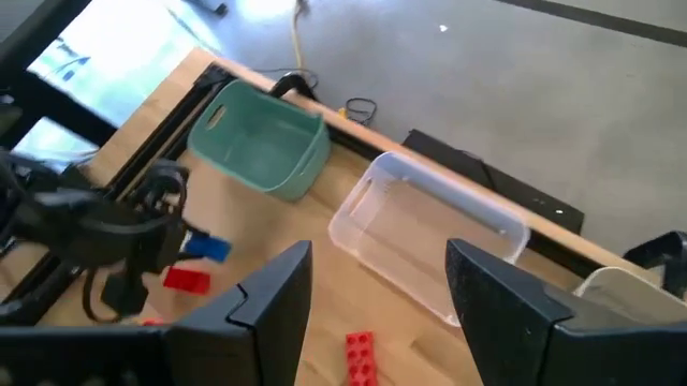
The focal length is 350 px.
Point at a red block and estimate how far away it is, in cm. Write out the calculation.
Pixel: (359, 341)
Edge pixels: (346, 361), (373, 358)
Size in the image = √((373 - 346)² + (361 - 358)²) = 27 px
Real size ≈ 3.2 cm
Depth = focal length · real size / size in the image = 350 · 3.2 / 27 = 41.5 cm
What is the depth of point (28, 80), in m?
0.722
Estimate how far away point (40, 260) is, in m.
0.600
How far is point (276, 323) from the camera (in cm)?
7.1
